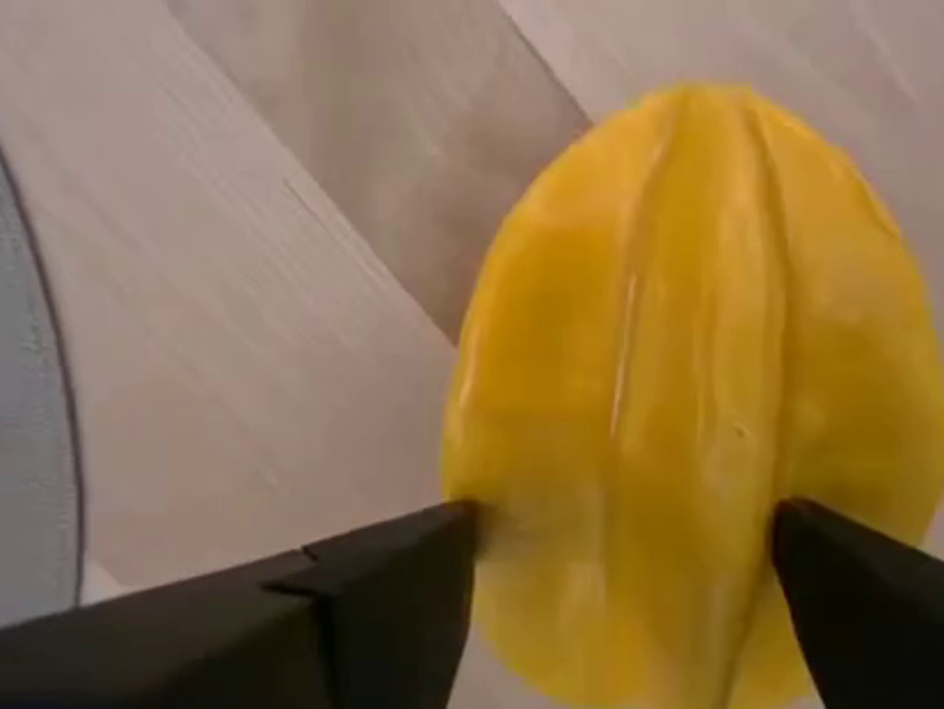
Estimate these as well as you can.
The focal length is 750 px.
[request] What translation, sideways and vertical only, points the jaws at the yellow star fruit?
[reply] 1 cm to the right, then 2 cm up
